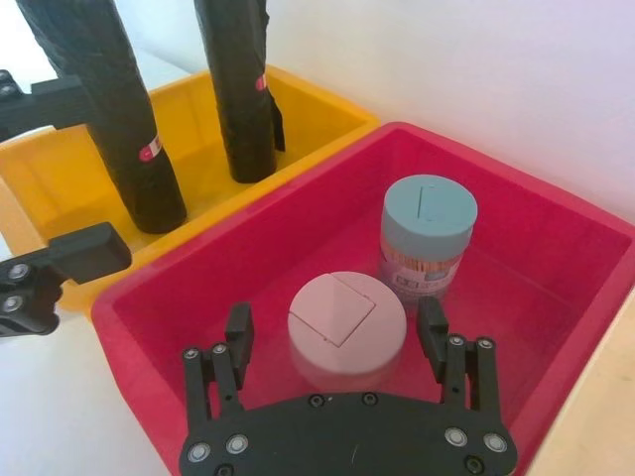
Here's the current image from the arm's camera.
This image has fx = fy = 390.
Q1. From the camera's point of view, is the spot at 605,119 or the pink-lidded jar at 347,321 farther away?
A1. The spot at 605,119

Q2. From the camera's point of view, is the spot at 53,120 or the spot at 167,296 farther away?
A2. The spot at 167,296

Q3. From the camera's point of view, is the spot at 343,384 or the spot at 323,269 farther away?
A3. The spot at 323,269

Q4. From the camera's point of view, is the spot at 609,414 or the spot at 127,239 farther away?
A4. The spot at 127,239

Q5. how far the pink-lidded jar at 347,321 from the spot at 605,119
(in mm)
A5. 208 mm

